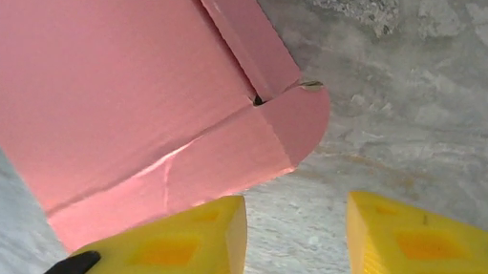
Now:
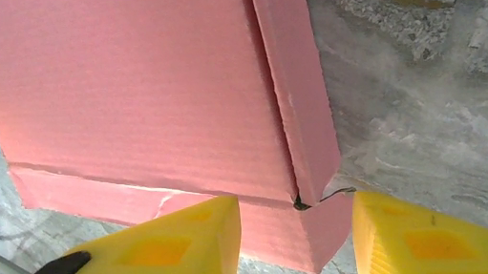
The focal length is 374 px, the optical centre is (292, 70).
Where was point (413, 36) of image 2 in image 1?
[372, 17]
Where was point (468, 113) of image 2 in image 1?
[430, 74]
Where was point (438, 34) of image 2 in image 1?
[392, 11]
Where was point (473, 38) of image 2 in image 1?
[420, 9]
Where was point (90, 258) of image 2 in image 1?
on the gripper
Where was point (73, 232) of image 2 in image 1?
hidden
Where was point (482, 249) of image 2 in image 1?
on the gripper
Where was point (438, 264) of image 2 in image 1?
on the gripper
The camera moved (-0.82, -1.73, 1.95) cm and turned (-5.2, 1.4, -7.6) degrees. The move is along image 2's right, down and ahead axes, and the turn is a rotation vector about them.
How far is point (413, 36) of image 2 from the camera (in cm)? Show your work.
Same point in image 1: (372, 17)
Lens distortion: small
With the camera's turn undone = (372, 17) rotated by (5.2, -1.4, 7.6) degrees = (372, -7)
Disparity in y = -7 - 36 = -43 px
Pixels from centre = -7 - 70 = -77 px
Depth = (focal length * move down - pixels from centre * move ahead) / disparity = (374 * (-1.73) - (-77) * 1.95) / (-43) = (-647.02 - (-150.15)) / (-43) = -496.87 / (-43) = 11.6 cm
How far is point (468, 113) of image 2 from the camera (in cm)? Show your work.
Same point in image 1: (430, 74)
Lens distortion: small
With the camera's turn undone = (430, 74) rotated by (5.2, -1.4, 7.6) degrees = (420, 58)
Disparity in y = 58 - 113 = -55 px
Pixels from centre = 58 - 70 = -12 px
Depth = (focal length * move down - pixels from centre * move ahead) / disparity = (374 * (-1.73) - (-12) * 1.95) / (-55) = (-647.02 - (-23.4)) / (-55) = -623.62 / (-55) = 11.3 cm
